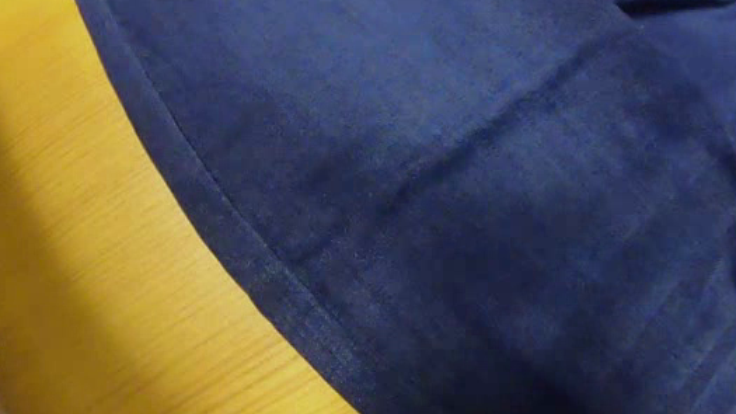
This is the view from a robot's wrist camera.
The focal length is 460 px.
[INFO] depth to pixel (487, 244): 160 mm.
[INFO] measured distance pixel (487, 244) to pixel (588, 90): 88 mm.
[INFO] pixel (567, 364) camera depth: 147 mm.
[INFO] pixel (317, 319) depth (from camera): 157 mm.
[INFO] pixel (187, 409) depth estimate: 155 mm.
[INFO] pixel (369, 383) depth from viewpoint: 152 mm.
